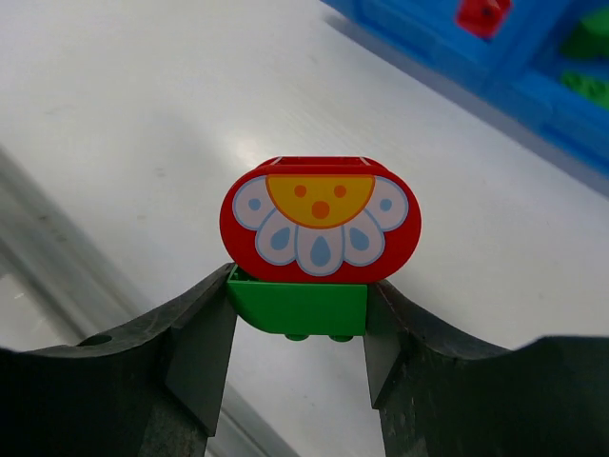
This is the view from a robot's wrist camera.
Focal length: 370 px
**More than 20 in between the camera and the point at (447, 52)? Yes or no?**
No.

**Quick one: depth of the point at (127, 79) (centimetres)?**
32.8 cm.

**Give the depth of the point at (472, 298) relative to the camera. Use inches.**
10.2 in.

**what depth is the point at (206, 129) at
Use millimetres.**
309 mm.

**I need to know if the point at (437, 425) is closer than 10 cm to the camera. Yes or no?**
Yes.

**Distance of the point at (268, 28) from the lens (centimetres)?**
31.4 cm.

